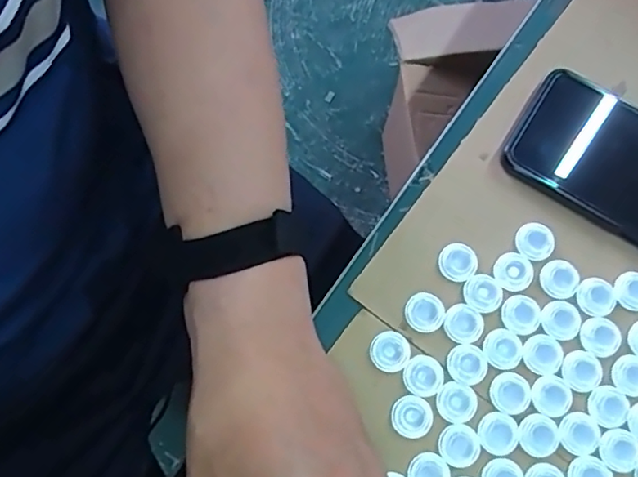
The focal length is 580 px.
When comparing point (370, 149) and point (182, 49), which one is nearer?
point (182, 49)

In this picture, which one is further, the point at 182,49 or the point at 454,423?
the point at 454,423

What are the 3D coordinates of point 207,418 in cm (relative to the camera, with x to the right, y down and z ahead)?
(-5.4, 8.7, 27.7)

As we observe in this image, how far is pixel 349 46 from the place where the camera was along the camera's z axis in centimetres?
120.3

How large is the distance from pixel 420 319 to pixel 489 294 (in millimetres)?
44

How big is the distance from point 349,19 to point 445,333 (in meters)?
1.013

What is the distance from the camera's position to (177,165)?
0.290 meters

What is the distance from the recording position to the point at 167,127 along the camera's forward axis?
291 mm

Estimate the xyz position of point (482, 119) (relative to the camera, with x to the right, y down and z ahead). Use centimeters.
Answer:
(10.5, -7.6, 36.8)

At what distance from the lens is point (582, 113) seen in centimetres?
35.7

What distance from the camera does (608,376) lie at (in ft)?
1.085

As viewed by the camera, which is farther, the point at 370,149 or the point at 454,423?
the point at 370,149

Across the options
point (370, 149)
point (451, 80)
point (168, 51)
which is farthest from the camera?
point (370, 149)

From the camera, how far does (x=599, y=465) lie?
0.320 meters

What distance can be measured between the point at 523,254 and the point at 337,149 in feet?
2.706

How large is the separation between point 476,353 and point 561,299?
61mm

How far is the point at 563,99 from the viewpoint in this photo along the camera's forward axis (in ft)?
1.183

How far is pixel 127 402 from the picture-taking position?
0.473 metres

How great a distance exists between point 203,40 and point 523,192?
0.690ft

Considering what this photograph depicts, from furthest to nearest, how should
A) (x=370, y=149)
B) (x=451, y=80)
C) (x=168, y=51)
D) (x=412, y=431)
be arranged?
(x=370, y=149) → (x=451, y=80) → (x=412, y=431) → (x=168, y=51)

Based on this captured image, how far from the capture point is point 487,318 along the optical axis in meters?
0.338

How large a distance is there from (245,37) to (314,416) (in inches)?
7.63

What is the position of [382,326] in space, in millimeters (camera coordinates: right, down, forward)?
(37, 52, 340)
